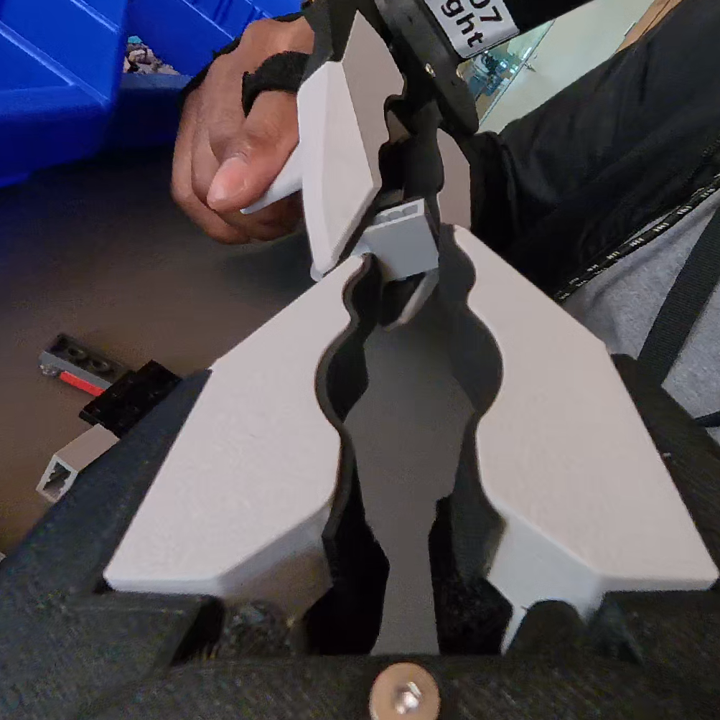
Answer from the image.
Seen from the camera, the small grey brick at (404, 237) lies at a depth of 0.140 metres.
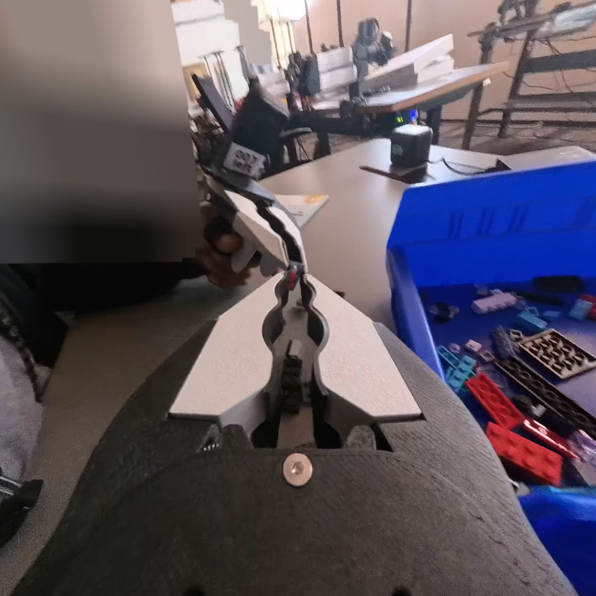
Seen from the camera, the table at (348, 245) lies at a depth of 0.349 metres.
